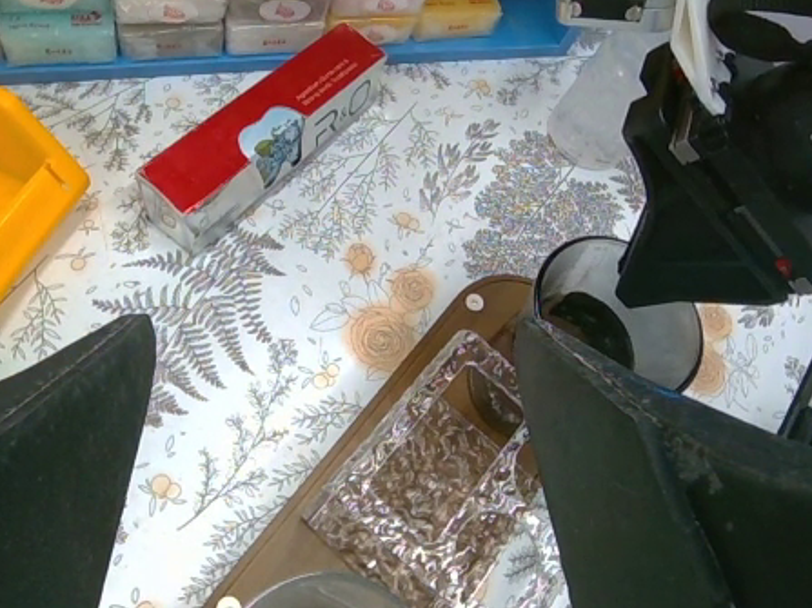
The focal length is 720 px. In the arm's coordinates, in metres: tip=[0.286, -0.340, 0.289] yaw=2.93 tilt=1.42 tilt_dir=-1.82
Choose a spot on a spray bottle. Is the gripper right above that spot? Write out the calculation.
Spray bottle: pixel (629, 24)
Spot straight below the gripper: (230, 536)
Offset right in the image ≈ 0.104 m
Offset up in the image ≈ 0.130 m
Image right, in the arm's axes = (cos(yaw), sin(yaw)) = (cos(2.93), sin(2.93)) = (-0.978, 0.210)
Image up, in the arm's axes = (-sin(yaw), cos(yaw)) = (-0.210, -0.978)
Move = offset right · image right + offset up · image up = 0.104 · (-0.978, 0.210) + 0.130 · (-0.210, -0.978) = (-0.129, -0.105) m
Goal = tip + move = (0.286, -0.340) + (-0.129, -0.105) = (0.157, -0.445) m
Length of the move = √((-0.129)² + (-0.105)²) = 0.166 m
Lined up (within 0.02 m)? 0.166 ≥ 0.02, so no
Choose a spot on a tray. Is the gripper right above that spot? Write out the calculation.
Tray: pixel (324, 532)
Spot straight below the gripper: (230, 536)
Offset right in the image ≈ 0.044 m
Offset up in the image ≈ -0.002 m
Image right, in the arm's axes = (cos(yaw), sin(yaw)) = (cos(2.93), sin(2.93)) = (-0.978, 0.210)
Image up, in the arm's axes = (-sin(yaw), cos(yaw)) = (-0.210, -0.978)
Move = offset right · image right + offset up · image up = 0.044 · (-0.978, 0.210) + (-0.002) · (-0.210, -0.978) = (-0.043, 0.011) m
Goal = tip + move = (0.286, -0.340) + (-0.043, 0.011) = (0.243, -0.329) m
Length of the move = √((-0.043)² + 0.011²) = 0.044 m
Lined up (within 0.02 m)? 0.044 ≥ 0.02, so no
